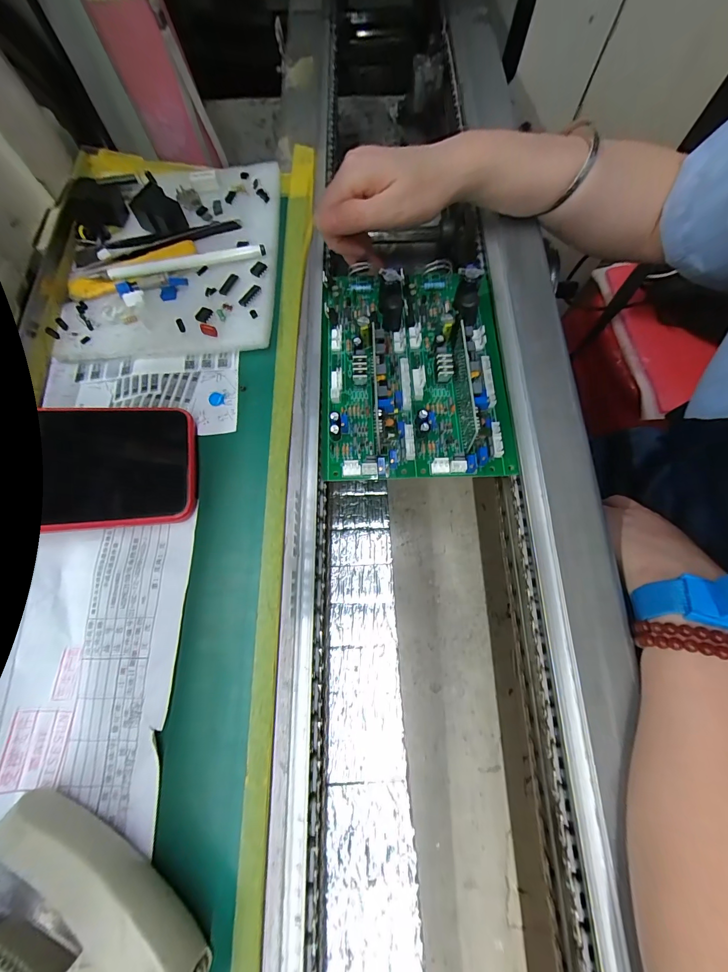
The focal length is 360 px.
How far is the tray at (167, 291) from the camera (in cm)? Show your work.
Opposite edges: (46, 327), (272, 327)
Actual size ≈ 17.5 cm
Size in pixels = 272 - 46 = 226 px
Depth = focal length × actual size / size in pixels = 360 × 17.5 / 226 = 27.9 cm
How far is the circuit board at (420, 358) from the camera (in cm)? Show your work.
Opposite edges: (438, 261), (438, 476)
Actual size ≈ 15.5 cm
Size in pixels = 476 - 261 = 215 px
Depth = focal length × actual size / size in pixels = 360 × 15.5 / 215 = 26.0 cm
